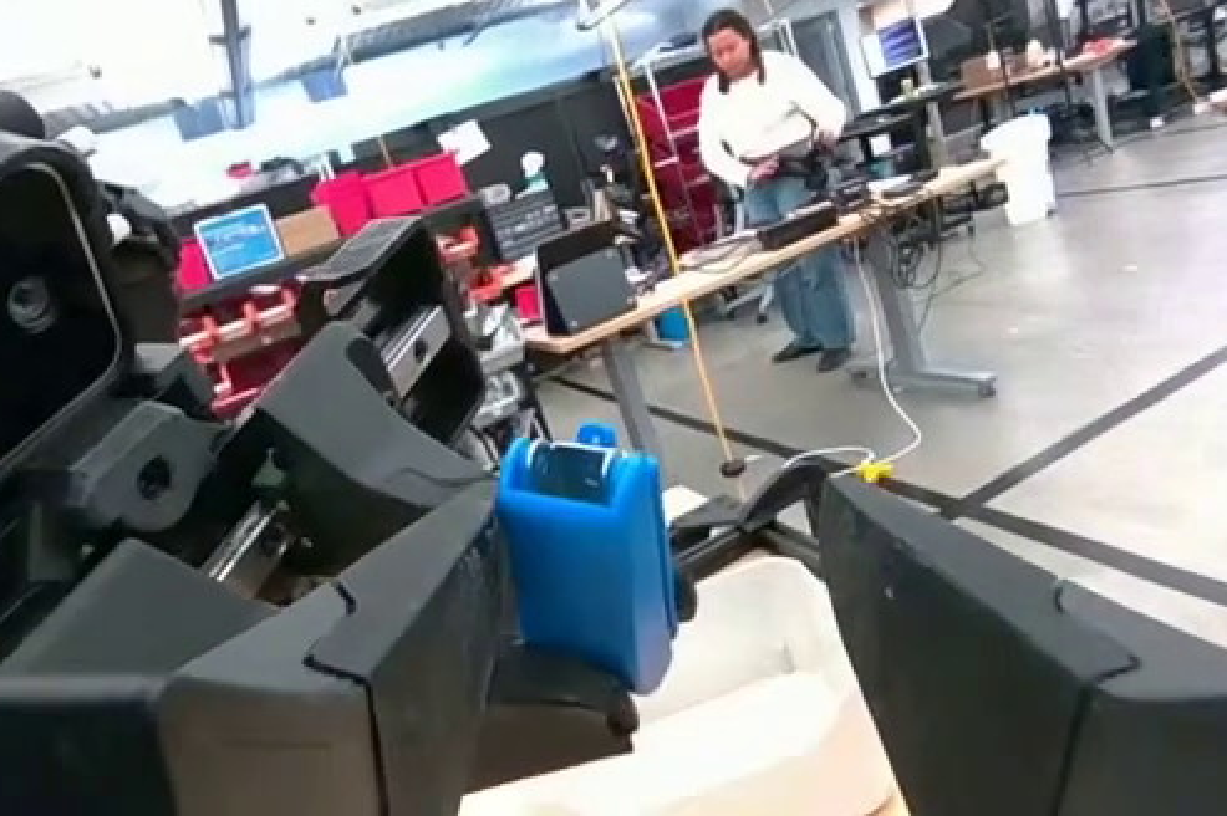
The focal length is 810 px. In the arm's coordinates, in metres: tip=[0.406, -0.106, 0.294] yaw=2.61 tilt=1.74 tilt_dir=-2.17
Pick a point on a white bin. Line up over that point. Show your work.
White bin: at (760, 732)
Going straight down, the gripper lands at: (686, 580)
Offset right in the picture ~ 0.003 m
Offset up in the picture ~ 0.330 m (as if seen from straight overhead; perspective puts the point's pixel below the landing spot)
Picture right, in the arm's axes = (cos(yaw), sin(yaw)) = (cos(2.61), sin(2.61)) = (-0.862, 0.507)
Picture up, in the arm's axes = (-sin(yaw), cos(yaw)) = (-0.507, -0.862)
Move = offset right * picture right + offset up * picture up = 0.003 * (-0.862, 0.507) + 0.330 * (-0.507, -0.862) = (-0.170, -0.283) m
New position = tip + move = (0.406, -0.106) + (-0.170, -0.283) = (0.236, -0.389) m
Distance to move = sqrt((-0.170)**2 + (-0.283)**2) = 0.330 m
Lined up to begin with (within 0.02 m)? 0.330 >= 0.02, so no
